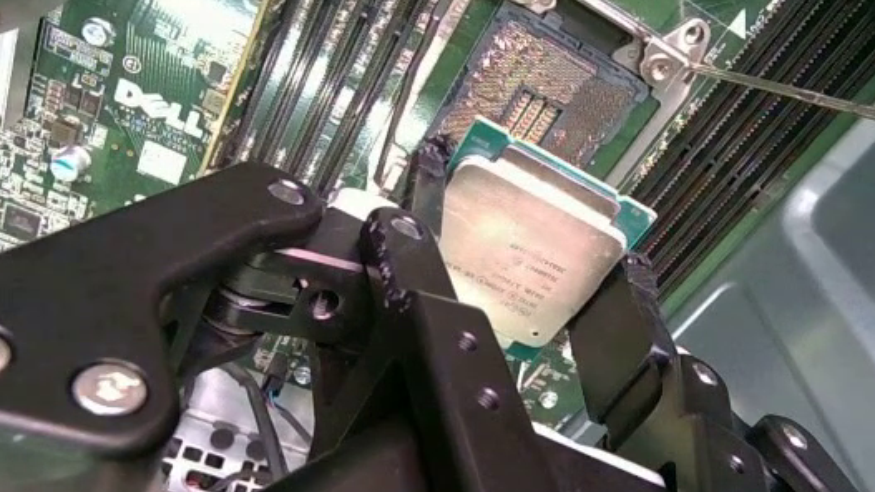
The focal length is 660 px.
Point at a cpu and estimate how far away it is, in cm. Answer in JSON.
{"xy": [532, 256], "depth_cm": 14.7}
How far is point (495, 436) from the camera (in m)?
0.074
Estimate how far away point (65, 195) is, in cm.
21.5
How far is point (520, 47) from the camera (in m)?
0.188
